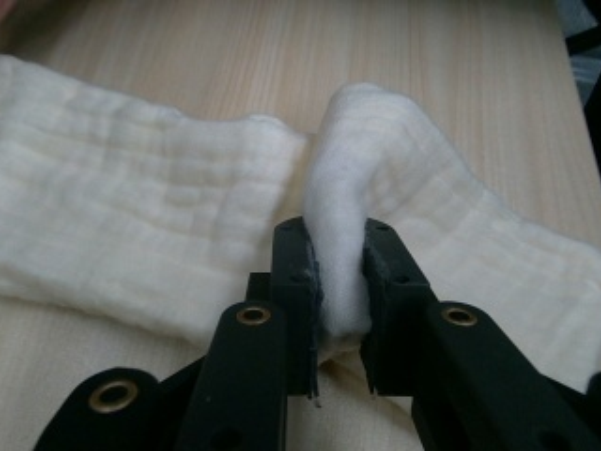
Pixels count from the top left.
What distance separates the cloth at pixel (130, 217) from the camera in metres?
0.110 m.
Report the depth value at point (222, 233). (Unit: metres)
0.109 m.
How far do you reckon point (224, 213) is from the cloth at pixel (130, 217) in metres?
0.025 m.
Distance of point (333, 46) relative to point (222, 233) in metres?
0.114 m.
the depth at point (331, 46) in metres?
0.180 m.
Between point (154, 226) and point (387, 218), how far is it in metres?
0.066 m.
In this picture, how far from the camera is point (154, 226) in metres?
0.109 m.
